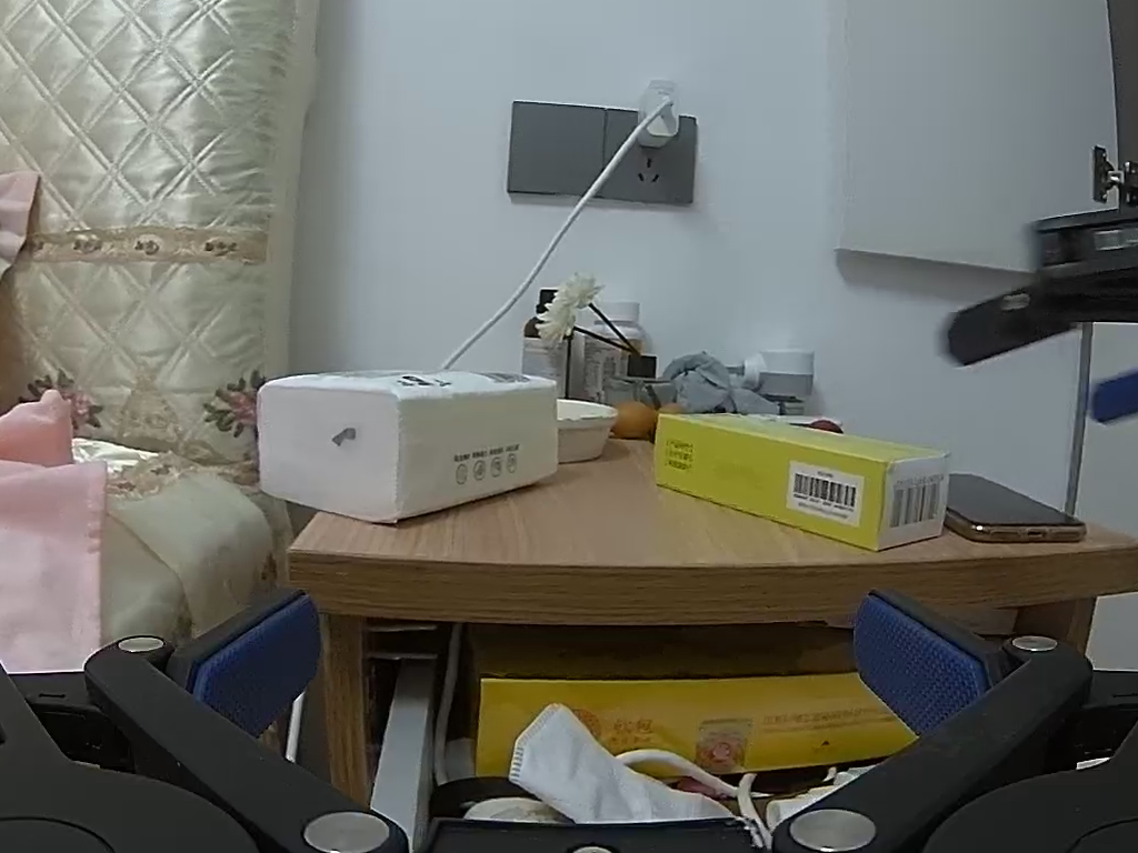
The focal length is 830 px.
pixel of the quilted headboard: x=30, y=113
width (the white tissue pack): 6 cm
